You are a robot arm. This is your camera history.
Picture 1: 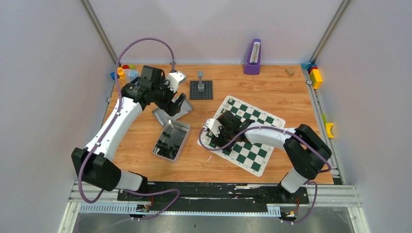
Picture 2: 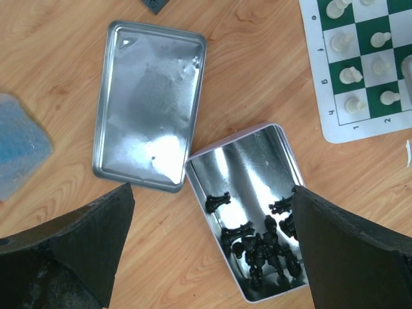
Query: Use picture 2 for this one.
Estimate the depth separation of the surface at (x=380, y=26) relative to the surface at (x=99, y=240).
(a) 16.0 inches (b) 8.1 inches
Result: b
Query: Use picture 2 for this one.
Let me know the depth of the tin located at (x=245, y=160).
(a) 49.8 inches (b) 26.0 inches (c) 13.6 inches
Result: c
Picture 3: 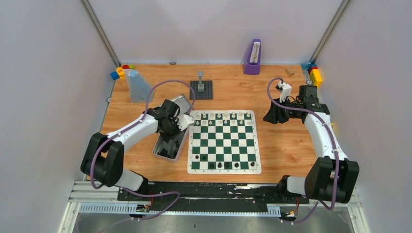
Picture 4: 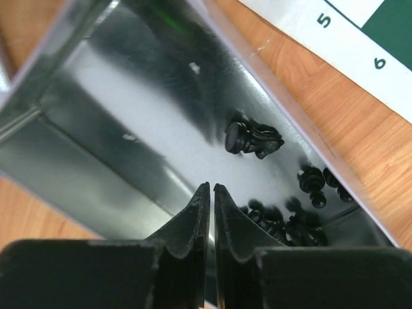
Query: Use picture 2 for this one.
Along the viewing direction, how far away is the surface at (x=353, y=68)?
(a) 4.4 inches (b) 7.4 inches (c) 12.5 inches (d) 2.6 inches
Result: c
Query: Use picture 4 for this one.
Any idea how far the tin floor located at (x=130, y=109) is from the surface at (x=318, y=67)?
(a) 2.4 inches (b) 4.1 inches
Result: b
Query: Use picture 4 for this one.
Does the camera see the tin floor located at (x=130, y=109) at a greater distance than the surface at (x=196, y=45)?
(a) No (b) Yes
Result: b
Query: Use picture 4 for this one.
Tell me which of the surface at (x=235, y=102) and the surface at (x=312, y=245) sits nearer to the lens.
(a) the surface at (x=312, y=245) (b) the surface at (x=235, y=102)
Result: b
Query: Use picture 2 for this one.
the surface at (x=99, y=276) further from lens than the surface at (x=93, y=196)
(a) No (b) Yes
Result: a
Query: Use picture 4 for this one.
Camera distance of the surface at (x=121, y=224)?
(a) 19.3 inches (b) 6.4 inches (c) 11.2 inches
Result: b
